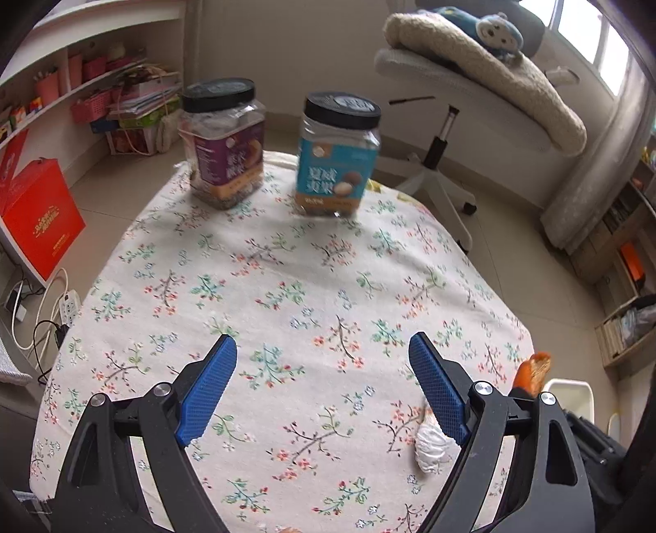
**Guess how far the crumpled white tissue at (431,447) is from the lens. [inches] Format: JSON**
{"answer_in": 6.7}

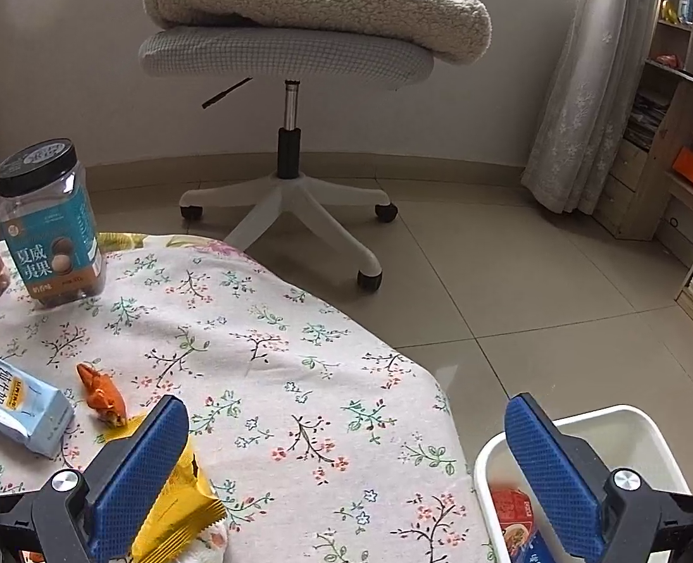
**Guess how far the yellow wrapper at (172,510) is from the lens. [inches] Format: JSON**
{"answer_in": 7.0}

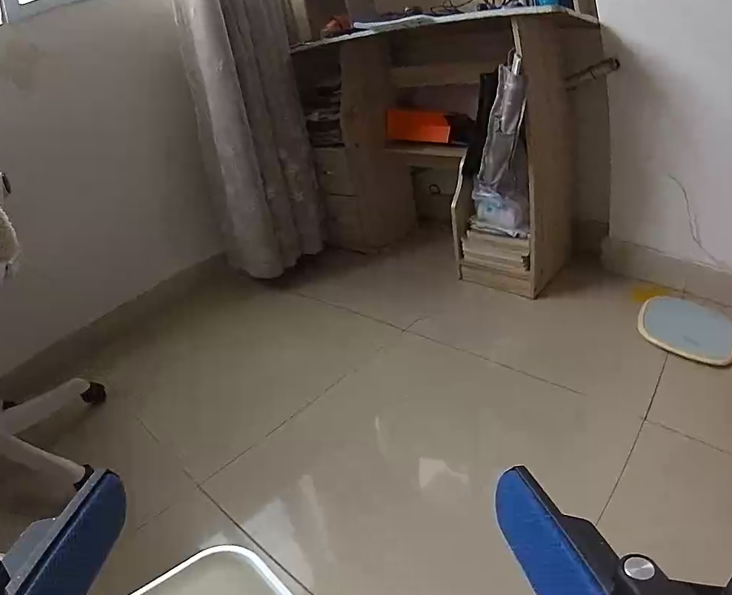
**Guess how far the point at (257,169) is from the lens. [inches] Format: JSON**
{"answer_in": 48.5}

